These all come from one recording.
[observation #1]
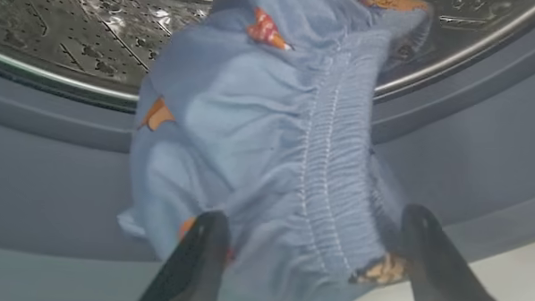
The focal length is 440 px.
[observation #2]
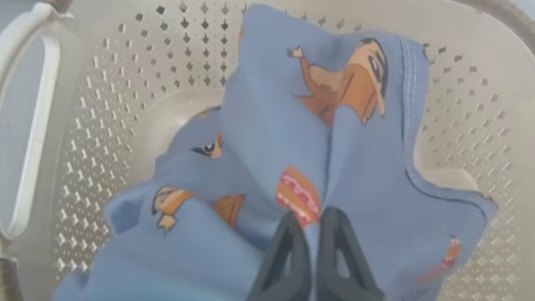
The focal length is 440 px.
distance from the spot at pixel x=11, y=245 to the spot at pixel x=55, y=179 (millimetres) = 46
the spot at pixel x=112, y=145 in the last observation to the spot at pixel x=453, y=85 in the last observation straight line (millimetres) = 234
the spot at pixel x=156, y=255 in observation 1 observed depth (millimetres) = 124
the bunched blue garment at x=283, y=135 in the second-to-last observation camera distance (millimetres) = 108
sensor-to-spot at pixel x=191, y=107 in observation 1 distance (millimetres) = 114
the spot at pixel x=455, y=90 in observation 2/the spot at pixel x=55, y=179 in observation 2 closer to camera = spot at pixel x=55, y=179 in observation 2
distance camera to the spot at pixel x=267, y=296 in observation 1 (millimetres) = 105
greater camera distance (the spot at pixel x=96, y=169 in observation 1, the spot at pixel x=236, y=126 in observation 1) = spot at pixel x=96, y=169 in observation 1
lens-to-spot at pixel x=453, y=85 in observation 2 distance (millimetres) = 301
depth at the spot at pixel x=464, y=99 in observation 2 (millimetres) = 295
